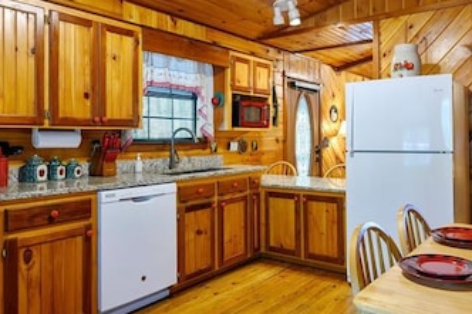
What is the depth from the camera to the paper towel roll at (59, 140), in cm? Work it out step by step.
Edges: (31, 138), (82, 138)
Real size across the line of sight ≈ 35.4 cm
Size in the image = 82 - 31 = 51 px
Focal length ≈ 410 px
Distance from the camera = focal length * real size / size in the image = 410 * 35.4 / 51 = 284.6 cm
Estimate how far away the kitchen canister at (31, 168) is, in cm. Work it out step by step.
Edges: (18, 170), (48, 170)
Real size across the line of sight ≈ 19.7 cm
Size in the image = 48 - 18 = 30 px
Distance from the camera = focal length * real size / size in the image = 410 * 19.7 / 30 = 269.2 cm
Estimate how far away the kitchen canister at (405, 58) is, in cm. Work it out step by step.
Edges: (405, 43), (405, 77)
Real size across the line of sight ≈ 28.4 cm
Size in the image = 77 - 43 = 34 px
Distance from the camera = focal length * real size / size in the image = 410 * 28.4 / 34 = 342.5 cm
